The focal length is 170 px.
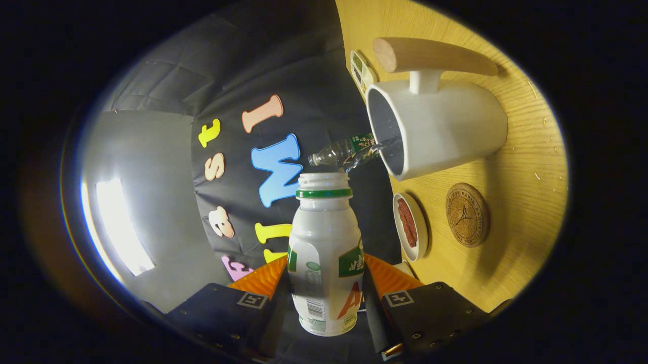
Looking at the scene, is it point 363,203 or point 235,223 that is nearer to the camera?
point 363,203

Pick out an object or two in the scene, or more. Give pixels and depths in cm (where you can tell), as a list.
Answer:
- wooden handle [435,57]
- white plastic bottle [324,252]: 9.0 cm
- round cork coaster [467,214]: 14.1 cm
- wooden table [527,167]
- white cup [445,129]: 6.8 cm
- clear plastic bottle [341,151]

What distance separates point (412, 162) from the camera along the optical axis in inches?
3.19

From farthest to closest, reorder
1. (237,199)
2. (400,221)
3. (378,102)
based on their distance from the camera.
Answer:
(237,199) → (400,221) → (378,102)

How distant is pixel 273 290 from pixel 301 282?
0.023 m

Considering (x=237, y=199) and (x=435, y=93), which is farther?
(x=237, y=199)

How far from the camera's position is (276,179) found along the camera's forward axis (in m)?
0.825

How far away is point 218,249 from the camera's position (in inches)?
37.46

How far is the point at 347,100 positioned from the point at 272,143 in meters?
0.468

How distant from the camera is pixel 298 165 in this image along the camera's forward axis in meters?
0.796

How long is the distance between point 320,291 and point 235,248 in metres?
1.086

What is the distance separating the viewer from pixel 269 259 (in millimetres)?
850

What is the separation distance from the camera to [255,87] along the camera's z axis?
76.9cm

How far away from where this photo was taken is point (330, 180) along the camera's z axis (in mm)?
96

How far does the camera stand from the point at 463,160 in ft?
0.264

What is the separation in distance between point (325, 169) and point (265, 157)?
0.338m

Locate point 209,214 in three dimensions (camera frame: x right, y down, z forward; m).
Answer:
(-0.850, 0.215, 0.953)

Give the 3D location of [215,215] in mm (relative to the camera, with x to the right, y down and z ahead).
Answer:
(-776, 214, 939)
